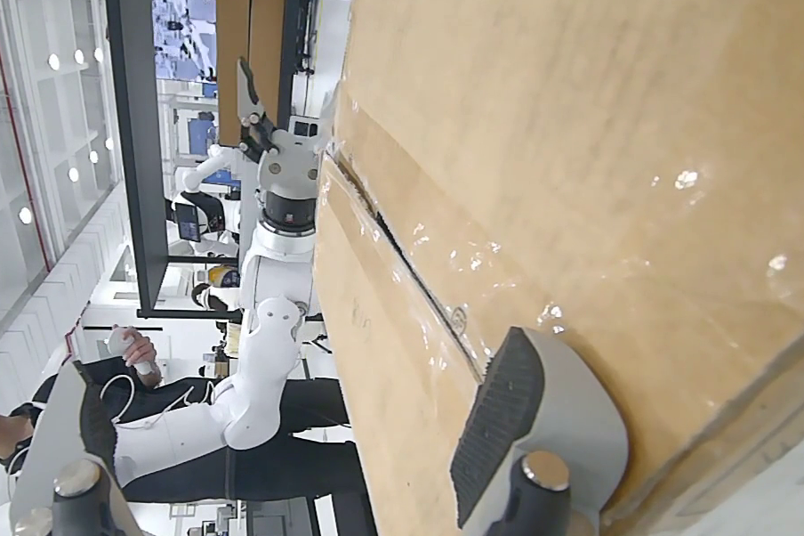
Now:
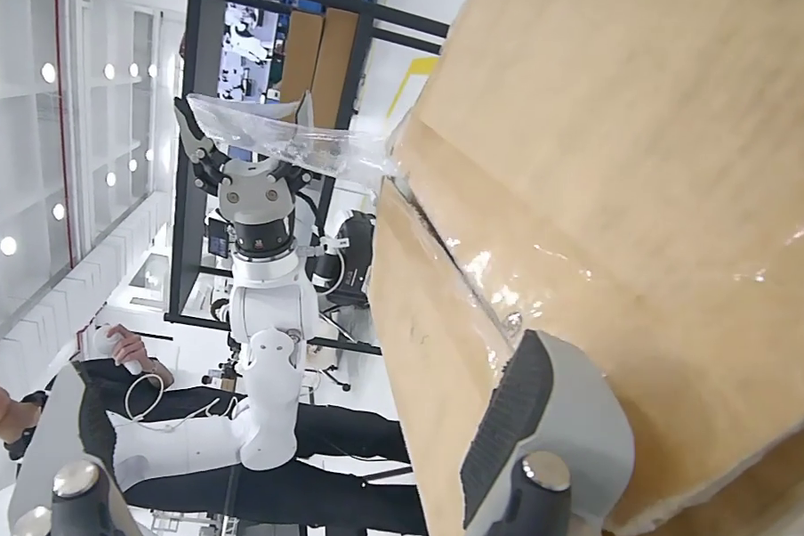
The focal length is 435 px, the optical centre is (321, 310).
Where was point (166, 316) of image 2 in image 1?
[139, 312]
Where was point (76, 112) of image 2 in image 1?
[27, 110]
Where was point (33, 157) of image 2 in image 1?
out of view
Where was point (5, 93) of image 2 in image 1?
out of view
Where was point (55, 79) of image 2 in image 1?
out of view
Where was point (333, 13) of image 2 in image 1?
out of view
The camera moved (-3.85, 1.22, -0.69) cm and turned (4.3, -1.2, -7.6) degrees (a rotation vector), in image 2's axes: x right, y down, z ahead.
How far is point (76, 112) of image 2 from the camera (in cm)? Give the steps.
Same point in image 1: (27, 110)
Lens distortion: too large to triangulate
Estimated depth ~ 433.8 cm
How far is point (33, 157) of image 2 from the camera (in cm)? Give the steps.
Same point in image 1: out of view, so can't triangulate
Estimated depth ~ 425.1 cm
